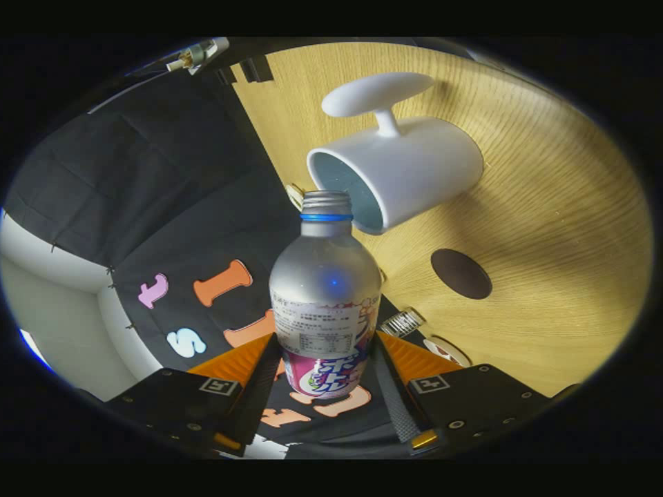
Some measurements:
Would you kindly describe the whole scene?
Through a wide, rounded camera view, a gripper with black and orange parts holds an uncapped metallic bottle with a printed label. A white cup with an unusual handle is beside it, against a light wood-grain surface that has a dark round spot. On the other side, orange, pink and pale blue letter shapes lie on black fabric.

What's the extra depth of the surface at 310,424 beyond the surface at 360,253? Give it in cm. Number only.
49.1

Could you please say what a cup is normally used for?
Holding drinks.

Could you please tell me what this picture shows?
A robotic gripper is holding a silver bottle near a white cup, with a wood-grain surface and a black cloth with colorful letters in view.

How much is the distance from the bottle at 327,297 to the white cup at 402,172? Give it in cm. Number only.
7.1

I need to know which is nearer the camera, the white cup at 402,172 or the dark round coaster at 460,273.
white cup

